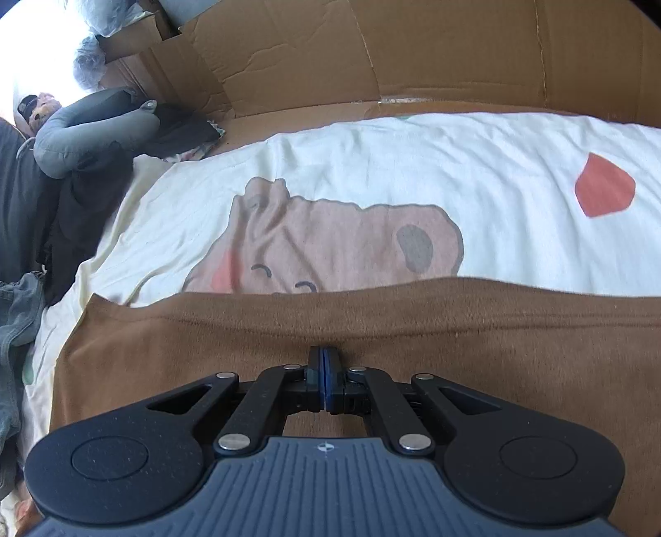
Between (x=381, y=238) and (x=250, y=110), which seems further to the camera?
(x=250, y=110)

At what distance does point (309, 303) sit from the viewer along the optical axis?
16.6 centimetres

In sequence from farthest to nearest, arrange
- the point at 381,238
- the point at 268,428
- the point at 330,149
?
the point at 330,149, the point at 381,238, the point at 268,428

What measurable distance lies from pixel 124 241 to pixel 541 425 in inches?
16.21

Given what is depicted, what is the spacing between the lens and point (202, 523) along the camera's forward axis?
0.112 ft

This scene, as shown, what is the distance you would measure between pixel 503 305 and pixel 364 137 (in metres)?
0.206

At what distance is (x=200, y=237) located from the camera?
0.264m

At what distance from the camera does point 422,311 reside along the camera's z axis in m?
0.133

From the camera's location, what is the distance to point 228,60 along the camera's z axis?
38.7cm

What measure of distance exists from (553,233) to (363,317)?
0.127m

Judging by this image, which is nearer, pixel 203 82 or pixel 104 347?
pixel 104 347

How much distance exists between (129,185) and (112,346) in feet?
0.826

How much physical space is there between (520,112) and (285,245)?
0.872ft

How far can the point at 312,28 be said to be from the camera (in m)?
0.289

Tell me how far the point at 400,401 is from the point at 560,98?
1.087 ft

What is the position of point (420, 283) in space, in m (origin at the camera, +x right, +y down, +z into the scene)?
(0.044, 0.001, 0.141)

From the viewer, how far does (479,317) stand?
121 millimetres

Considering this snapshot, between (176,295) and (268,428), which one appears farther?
(176,295)

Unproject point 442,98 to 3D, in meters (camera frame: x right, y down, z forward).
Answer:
(0.132, -0.207, 0.290)

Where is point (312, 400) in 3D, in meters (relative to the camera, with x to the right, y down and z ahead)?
(-0.005, 0.038, 0.093)

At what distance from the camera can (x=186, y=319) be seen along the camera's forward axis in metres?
0.191

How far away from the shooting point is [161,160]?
391 millimetres

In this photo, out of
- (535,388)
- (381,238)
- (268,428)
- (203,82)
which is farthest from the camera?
(203,82)
